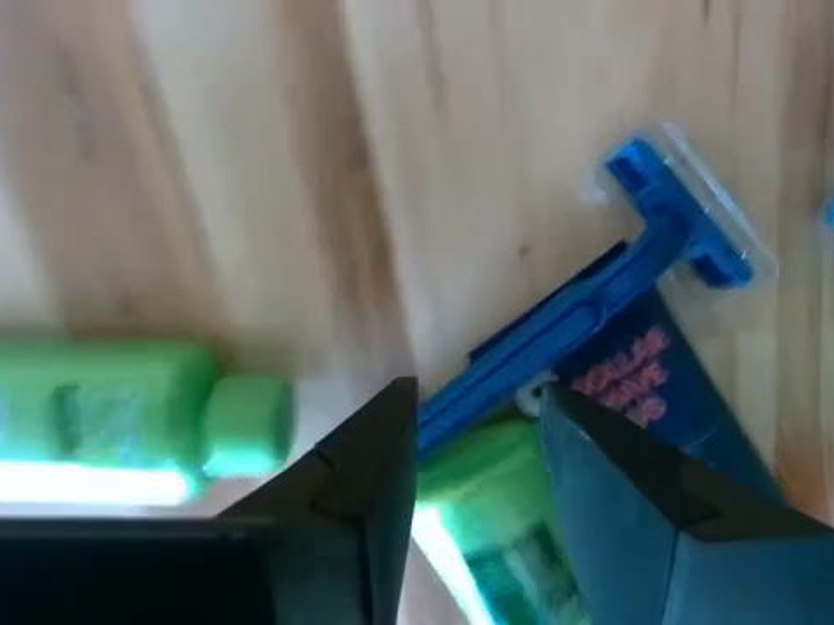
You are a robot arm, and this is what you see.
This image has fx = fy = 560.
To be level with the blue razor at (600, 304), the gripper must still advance 2 cm.
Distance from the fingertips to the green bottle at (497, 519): 4 cm.
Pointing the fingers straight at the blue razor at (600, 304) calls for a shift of 3 cm right and 2 cm up.
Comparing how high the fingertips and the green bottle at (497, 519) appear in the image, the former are higher.
